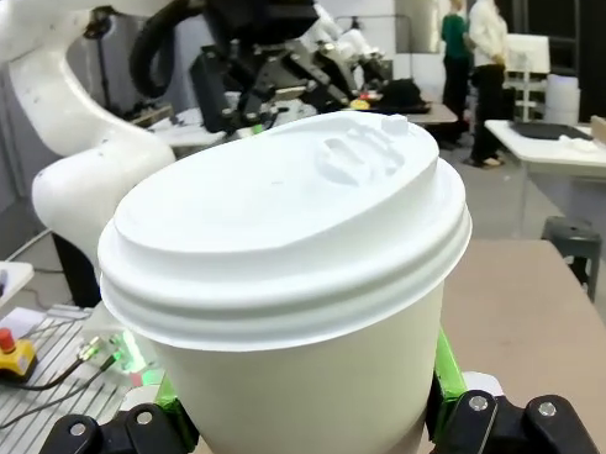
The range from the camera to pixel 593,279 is 1.9 m.
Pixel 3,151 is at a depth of 3.3 m.
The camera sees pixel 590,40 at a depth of 5.3 m.
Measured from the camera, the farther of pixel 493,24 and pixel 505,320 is pixel 493,24.
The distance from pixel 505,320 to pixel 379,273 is 0.6 m.
